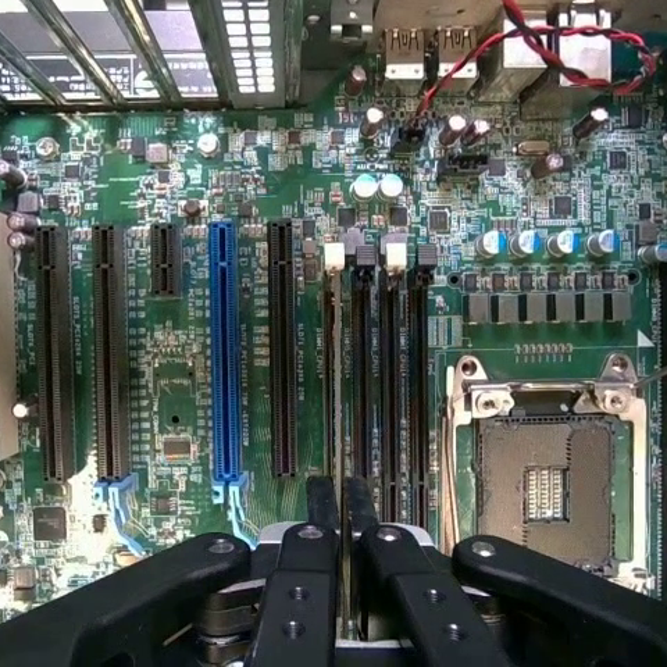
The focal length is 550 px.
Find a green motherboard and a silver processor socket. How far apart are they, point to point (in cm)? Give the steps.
Green motherboard: at (199, 167), depth ≈ 19.5 cm
Silver processor socket: at (545, 480), depth ≈ 19.8 cm
Difference in the image plane ≈ 16.9 cm
Depth difference = 19.8 - 19.5 = 0.3 cm
Total distance = √(difference in the image plane² + depth difference²) = √(16.9² + 0.3²) = 16.9 cm
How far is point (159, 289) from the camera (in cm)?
18.9
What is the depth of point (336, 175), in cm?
19.6
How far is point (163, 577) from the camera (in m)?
0.091
